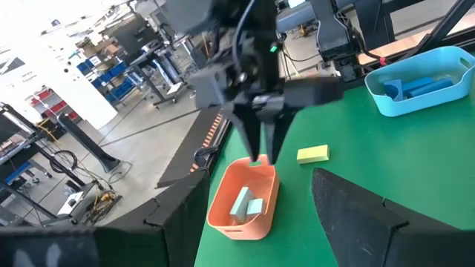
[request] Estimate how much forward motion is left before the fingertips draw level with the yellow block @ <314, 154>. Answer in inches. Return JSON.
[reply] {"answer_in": 13.1}
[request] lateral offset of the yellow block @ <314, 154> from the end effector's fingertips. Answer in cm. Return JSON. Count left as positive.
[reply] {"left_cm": -13.4}
